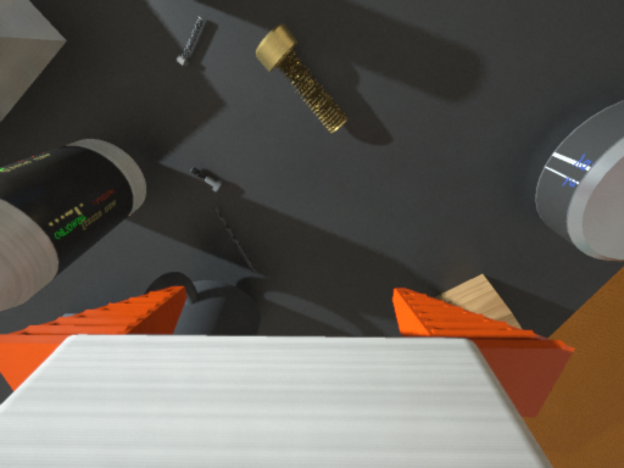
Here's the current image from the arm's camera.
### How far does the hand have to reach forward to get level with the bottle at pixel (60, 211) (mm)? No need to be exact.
15

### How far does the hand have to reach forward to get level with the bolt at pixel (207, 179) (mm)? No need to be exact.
71

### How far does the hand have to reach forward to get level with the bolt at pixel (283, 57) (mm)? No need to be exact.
55

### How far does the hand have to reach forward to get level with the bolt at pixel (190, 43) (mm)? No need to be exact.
67

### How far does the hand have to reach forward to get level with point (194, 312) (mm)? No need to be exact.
51

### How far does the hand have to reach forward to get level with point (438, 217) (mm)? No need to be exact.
76

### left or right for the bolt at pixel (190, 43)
left

